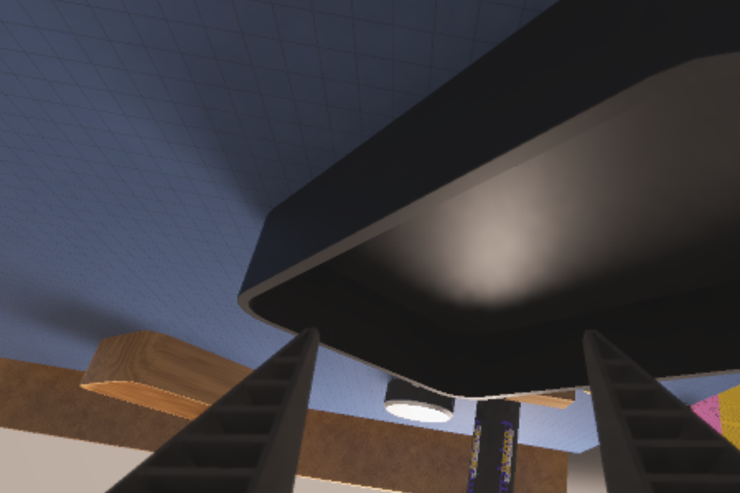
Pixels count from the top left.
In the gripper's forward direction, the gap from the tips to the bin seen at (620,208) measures 11.8 centimeters.
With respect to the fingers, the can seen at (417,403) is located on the left.
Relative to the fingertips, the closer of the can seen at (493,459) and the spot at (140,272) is the spot at (140,272).
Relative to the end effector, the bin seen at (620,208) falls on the right.
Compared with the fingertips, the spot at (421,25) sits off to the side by 1.2 centimeters to the left.
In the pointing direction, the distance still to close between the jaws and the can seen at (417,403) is 22.2 centimeters.
